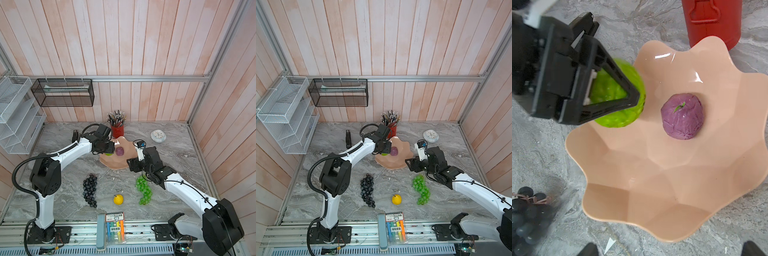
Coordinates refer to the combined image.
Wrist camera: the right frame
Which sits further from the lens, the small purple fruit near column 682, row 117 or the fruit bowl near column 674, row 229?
The small purple fruit
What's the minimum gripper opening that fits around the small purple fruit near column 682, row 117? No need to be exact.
Roughly 54 mm
